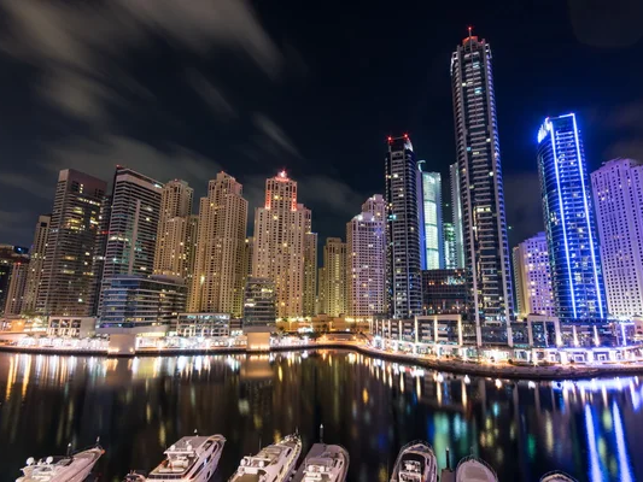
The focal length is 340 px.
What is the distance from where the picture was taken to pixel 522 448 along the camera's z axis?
116ft

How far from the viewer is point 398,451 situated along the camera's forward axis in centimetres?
3489

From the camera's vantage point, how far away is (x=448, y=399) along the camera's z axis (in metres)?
56.3

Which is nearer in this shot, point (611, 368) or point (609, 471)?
point (609, 471)

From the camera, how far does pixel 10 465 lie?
33429 mm

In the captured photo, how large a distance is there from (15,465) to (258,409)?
26.9 m

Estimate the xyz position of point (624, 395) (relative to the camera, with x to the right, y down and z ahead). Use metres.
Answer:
(51.25, 26.39, 55.69)

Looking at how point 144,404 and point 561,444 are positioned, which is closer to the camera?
point 561,444

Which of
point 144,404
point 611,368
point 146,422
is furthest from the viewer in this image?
point 611,368

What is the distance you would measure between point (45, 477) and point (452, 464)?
109ft

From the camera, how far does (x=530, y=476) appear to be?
1152 inches

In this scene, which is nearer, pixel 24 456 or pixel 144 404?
pixel 24 456

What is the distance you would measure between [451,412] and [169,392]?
4838 centimetres

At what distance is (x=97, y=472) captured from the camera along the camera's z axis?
31166 mm

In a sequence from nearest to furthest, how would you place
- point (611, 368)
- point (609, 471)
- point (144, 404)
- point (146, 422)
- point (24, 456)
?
point (609, 471)
point (24, 456)
point (146, 422)
point (144, 404)
point (611, 368)

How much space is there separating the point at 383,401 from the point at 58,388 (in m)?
60.0

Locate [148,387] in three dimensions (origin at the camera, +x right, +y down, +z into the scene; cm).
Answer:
(-3274, 2822, 6687)

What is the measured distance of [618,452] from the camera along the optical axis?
111 ft

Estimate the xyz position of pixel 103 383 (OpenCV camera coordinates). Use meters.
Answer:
(-43.58, 28.93, 70.65)

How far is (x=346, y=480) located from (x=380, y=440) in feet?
35.1

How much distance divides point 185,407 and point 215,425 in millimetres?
11403

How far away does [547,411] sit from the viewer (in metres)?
48.4

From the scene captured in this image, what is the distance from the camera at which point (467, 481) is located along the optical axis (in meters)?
23.4
